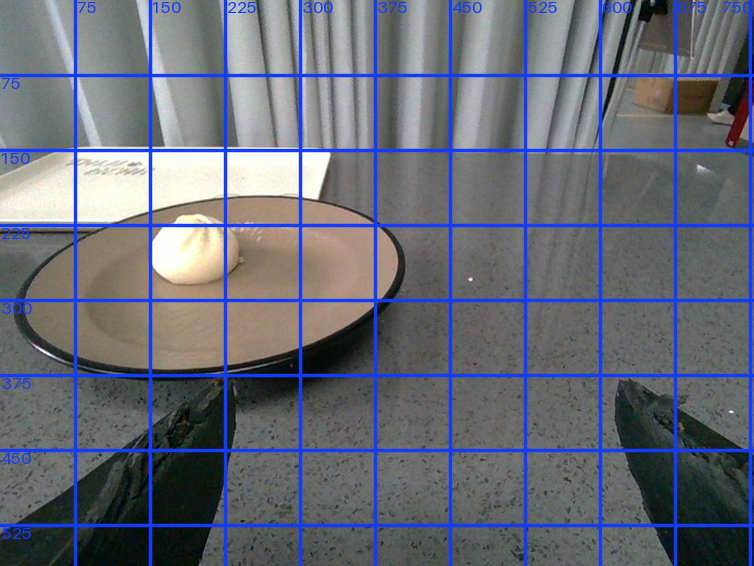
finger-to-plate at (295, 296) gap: 21.9 centimeters
